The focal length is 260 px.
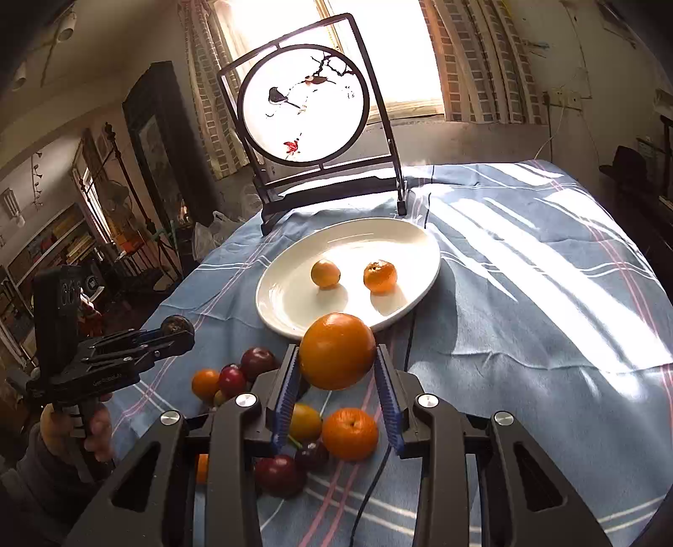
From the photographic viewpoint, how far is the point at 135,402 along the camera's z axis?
0.919ft

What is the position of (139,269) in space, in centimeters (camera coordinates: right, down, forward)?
(-258.6, -23.0, 263.5)

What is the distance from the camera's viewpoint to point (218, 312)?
40.4 cm

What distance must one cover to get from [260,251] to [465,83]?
0.957 meters

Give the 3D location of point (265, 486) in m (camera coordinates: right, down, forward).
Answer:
(-0.056, 0.153, 0.150)

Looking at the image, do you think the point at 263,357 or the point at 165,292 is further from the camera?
the point at 165,292

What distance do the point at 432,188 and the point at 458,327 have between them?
42.4 centimetres

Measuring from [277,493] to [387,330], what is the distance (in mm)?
197

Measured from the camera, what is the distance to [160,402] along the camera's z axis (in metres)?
0.275

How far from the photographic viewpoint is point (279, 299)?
36.3cm

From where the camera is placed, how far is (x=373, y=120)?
102.8cm

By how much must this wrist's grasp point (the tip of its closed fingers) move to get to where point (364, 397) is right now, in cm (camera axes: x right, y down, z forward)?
(2.3, 6.6, 9.4)

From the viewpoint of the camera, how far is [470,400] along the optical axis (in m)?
0.184

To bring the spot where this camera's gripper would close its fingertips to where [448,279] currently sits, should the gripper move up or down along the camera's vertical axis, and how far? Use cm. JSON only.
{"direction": "up", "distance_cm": 4.5}

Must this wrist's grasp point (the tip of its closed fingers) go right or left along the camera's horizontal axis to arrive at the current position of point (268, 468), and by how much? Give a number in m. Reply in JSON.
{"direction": "left", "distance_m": 0.054}

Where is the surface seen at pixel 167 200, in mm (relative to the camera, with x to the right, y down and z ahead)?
(-1261, -635, 1539)

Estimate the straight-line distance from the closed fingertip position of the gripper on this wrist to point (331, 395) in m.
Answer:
0.126

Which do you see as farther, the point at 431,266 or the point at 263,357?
the point at 431,266

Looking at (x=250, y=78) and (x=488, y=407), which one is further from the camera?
(x=250, y=78)

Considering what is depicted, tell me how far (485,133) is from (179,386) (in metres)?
1.318

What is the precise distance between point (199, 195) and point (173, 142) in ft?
1.419

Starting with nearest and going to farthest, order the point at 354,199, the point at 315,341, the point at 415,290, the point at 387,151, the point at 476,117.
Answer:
the point at 315,341
the point at 415,290
the point at 354,199
the point at 476,117
the point at 387,151

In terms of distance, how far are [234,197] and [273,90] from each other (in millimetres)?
1218

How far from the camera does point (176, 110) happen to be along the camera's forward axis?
3.824 feet

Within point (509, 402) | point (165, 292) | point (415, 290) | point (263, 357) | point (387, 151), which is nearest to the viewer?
point (509, 402)

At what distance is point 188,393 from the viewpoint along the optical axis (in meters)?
0.280

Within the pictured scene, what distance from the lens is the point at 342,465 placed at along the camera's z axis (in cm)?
17.4
